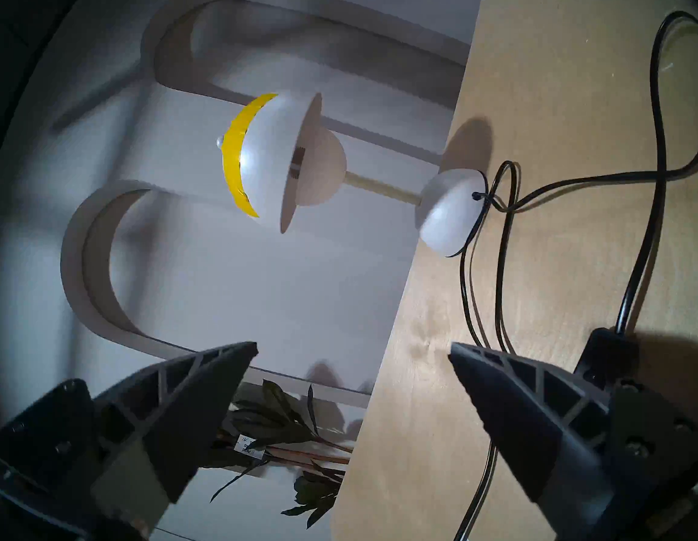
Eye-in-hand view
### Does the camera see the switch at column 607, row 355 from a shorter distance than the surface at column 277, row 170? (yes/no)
yes

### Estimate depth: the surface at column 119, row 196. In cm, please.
149.9

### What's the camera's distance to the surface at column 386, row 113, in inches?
65.6

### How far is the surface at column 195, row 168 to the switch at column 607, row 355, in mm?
1619

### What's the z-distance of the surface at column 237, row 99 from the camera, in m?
1.582

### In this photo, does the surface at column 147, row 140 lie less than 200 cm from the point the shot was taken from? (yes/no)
yes

